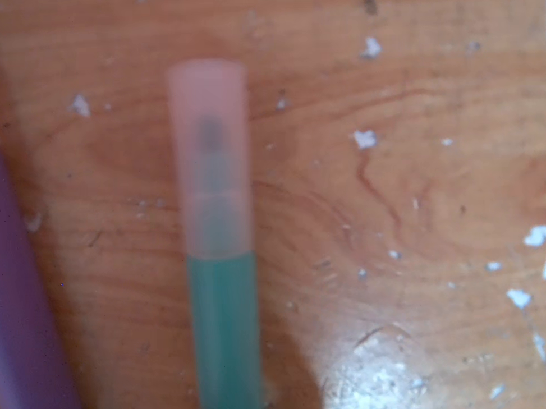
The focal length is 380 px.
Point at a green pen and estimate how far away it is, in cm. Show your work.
Position in the image: (223, 321)
Edge pixels: (192, 323), (258, 319)
Apparent span = √((258 − 192)² + (323 − 319)²) = 66 px
True span ≈ 1.5 cm
Depth = focal length × true span ÷ apparent span = 380 × 1.5 ÷ 66 = 8.6 cm
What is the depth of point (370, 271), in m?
0.093
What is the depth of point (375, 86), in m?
0.085
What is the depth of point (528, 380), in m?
0.100
